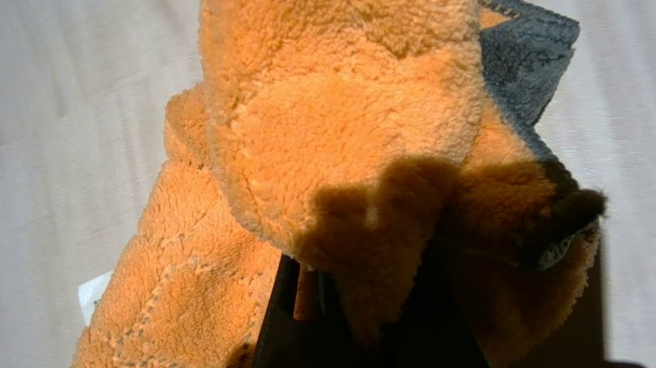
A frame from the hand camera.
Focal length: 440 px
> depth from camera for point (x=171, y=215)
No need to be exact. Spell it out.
thirteen centimetres
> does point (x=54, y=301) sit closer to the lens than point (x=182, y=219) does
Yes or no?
no
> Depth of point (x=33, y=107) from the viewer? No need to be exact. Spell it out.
seventeen centimetres
